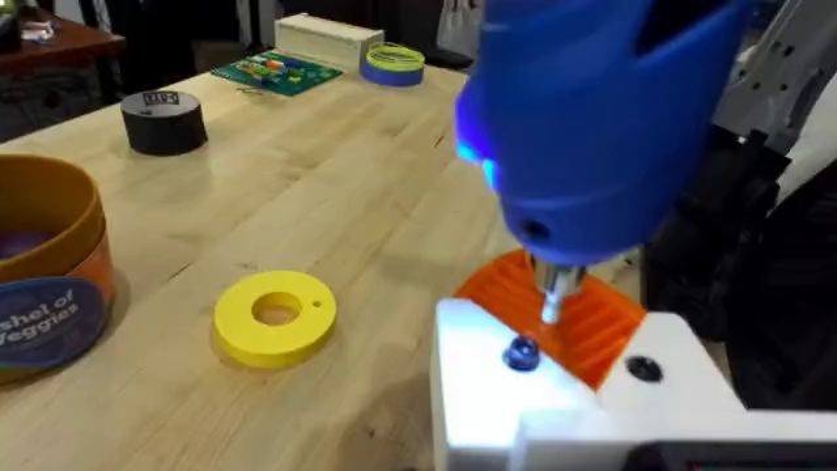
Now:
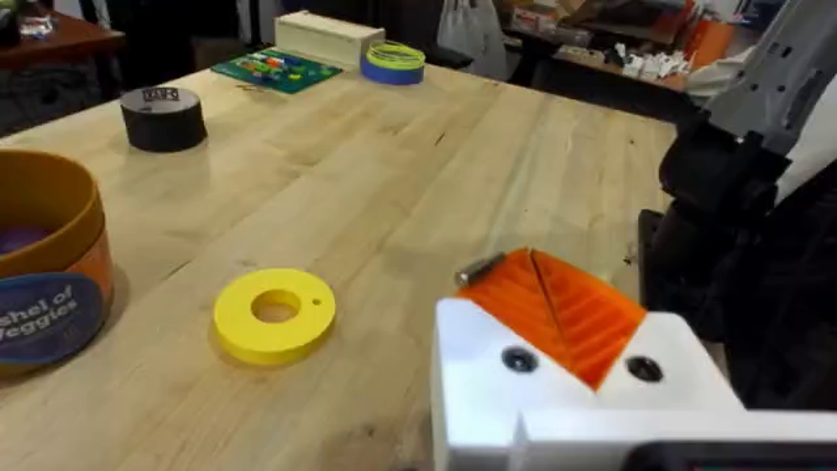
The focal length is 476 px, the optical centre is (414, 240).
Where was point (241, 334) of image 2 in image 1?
[242, 336]
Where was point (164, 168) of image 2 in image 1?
[164, 171]
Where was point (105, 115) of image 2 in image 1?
[105, 119]
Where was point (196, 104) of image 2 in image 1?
[197, 107]
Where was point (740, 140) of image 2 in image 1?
[743, 140]
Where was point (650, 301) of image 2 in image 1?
[651, 301]
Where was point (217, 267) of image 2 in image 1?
[218, 270]
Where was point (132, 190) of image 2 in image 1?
[133, 193]
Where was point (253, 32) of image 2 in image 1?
[253, 35]
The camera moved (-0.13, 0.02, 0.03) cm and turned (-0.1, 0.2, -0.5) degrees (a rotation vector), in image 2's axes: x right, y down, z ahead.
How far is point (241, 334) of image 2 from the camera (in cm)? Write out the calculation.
In image 1: (242, 336)
Lens distortion: small
Corrected for the turn = (242, 336) rotated by (0.1, -0.2, 0.5) degrees = (239, 334)
Shift in x = 239 - 241 = -2 px, too small to triangulate
Estimated depth ≈ 33.7 cm
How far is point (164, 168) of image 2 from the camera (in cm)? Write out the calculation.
In image 1: (164, 171)
Lens distortion: small
Corrected for the turn = (164, 171) rotated by (0.1, -0.2, 0.5) degrees = (162, 168)
Shift in x = 162 - 164 = -2 px, too small to triangulate
Estimated depth ≈ 53.1 cm
